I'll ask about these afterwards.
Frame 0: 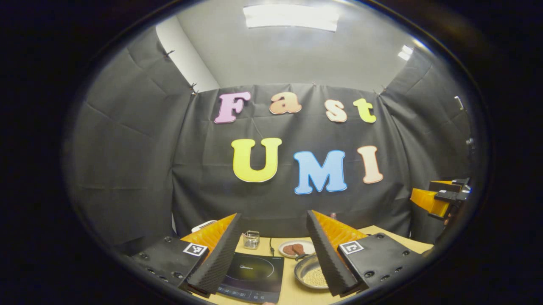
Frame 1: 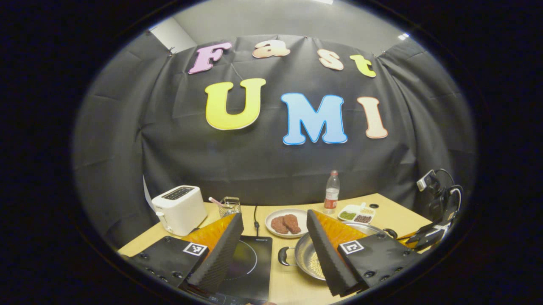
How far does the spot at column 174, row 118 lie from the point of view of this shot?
~0.661m

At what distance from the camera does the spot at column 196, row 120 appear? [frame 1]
~0.668m

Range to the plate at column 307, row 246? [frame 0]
~0.601m

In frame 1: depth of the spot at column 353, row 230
~0.086m

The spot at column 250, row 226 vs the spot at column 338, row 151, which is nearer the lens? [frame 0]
the spot at column 250, row 226

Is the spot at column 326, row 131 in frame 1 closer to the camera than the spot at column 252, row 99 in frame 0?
yes

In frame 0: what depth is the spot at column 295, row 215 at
~0.820m

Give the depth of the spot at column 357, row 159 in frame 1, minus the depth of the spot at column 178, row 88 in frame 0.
-0.428m

